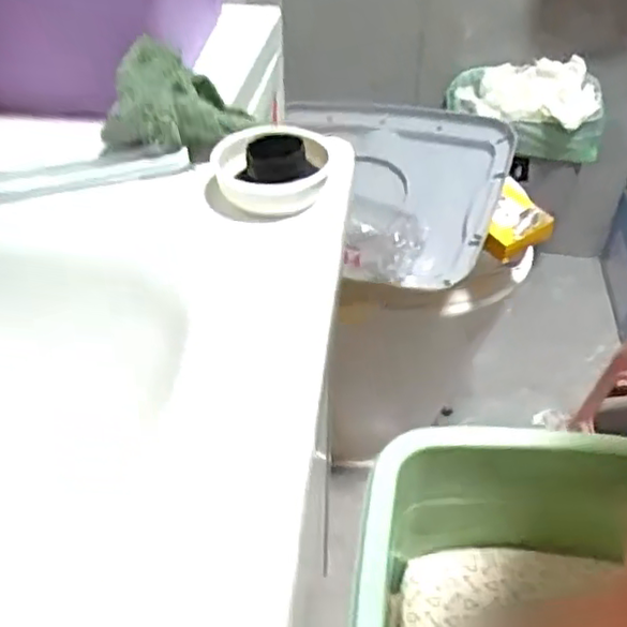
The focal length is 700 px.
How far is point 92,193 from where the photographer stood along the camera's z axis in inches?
16.27

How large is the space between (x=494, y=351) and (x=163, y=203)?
112.8 centimetres

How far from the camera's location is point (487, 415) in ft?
4.471

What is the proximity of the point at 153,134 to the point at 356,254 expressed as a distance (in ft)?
1.298

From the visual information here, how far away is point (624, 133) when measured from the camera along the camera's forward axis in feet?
5.008

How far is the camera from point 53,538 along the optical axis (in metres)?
0.443

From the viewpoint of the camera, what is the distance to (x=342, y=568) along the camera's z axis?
1071 mm

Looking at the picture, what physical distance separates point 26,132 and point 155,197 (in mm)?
116

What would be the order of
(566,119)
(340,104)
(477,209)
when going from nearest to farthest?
(477,209) → (340,104) → (566,119)

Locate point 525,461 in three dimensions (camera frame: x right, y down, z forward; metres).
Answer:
(0.143, 0.100, 0.476)

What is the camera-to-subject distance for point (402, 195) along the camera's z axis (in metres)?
0.899

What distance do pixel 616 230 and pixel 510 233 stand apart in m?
0.842

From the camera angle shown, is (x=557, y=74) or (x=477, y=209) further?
(x=557, y=74)

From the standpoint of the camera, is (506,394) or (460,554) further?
(506,394)

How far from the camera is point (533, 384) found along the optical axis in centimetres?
139.5

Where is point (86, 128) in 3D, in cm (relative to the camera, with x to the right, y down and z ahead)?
(-15.3, -12.5, 46.6)

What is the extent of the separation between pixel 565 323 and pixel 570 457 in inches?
42.67

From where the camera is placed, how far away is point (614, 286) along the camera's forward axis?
1580 mm

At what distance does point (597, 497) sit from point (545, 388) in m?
0.934

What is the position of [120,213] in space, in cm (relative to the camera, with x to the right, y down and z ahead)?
(-11.8, -6.1, 42.3)

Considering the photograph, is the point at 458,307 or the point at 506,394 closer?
the point at 458,307

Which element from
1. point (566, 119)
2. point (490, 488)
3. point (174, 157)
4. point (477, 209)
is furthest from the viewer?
point (566, 119)

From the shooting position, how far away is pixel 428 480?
49.3 centimetres
